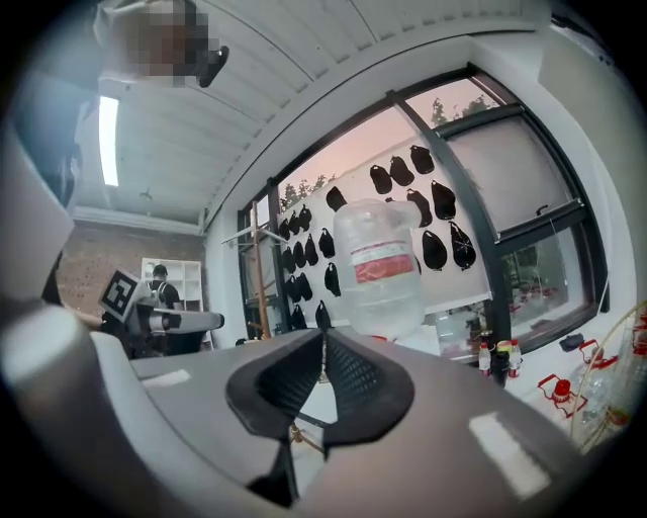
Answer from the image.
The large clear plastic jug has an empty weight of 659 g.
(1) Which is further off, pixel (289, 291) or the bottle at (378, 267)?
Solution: Pixel (289, 291).
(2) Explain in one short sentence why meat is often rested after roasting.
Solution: Resting helps the meat keep its juices when it is cut.
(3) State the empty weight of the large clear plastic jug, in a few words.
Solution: 659 g
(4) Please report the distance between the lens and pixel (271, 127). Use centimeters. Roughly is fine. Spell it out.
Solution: One hundred thirty-seven centimetres.
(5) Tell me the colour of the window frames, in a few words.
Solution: Dark grey or black
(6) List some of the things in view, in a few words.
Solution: Clear jug, gripper, windows, shelves, person, ceiling light
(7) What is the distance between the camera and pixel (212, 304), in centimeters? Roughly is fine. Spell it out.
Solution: Two hundred twenty-five centimetres.
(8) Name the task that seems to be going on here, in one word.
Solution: Grasping
